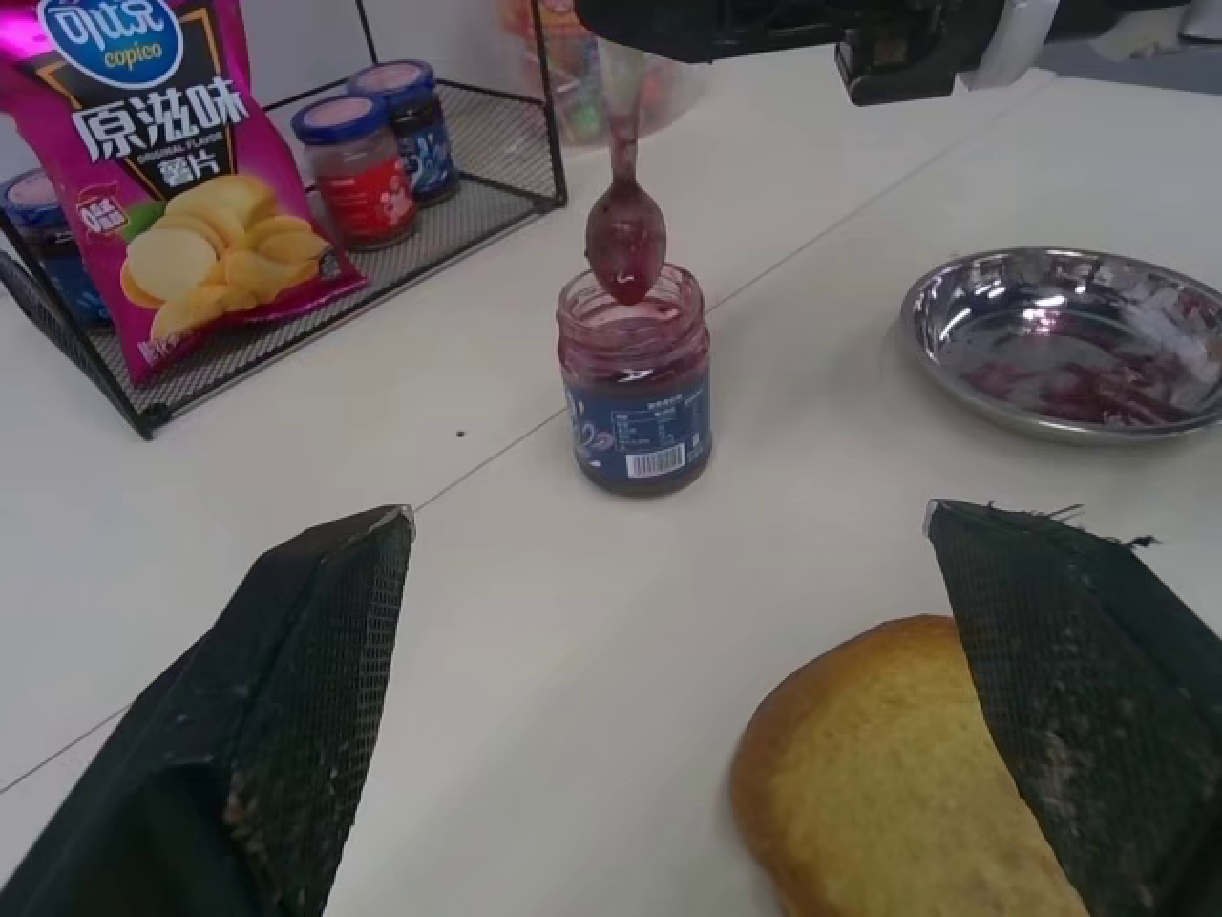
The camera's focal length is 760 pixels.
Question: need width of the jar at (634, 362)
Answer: 2 in

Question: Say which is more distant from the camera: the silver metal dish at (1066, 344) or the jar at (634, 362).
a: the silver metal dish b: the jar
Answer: a

